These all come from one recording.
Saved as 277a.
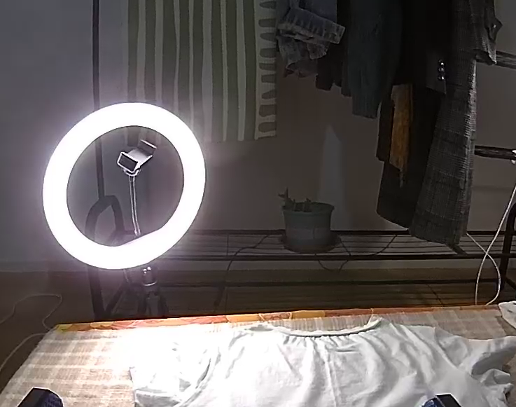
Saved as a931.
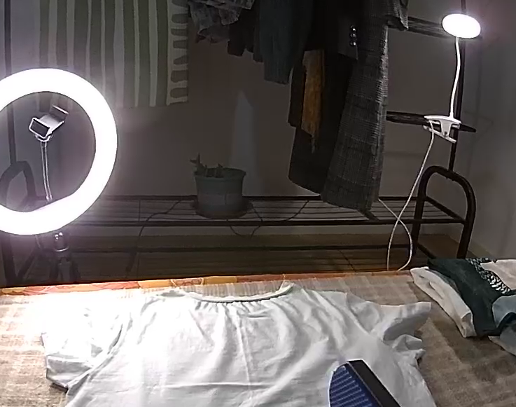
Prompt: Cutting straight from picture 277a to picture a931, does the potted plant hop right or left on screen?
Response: left

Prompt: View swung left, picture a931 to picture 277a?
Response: yes

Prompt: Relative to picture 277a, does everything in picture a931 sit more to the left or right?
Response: left

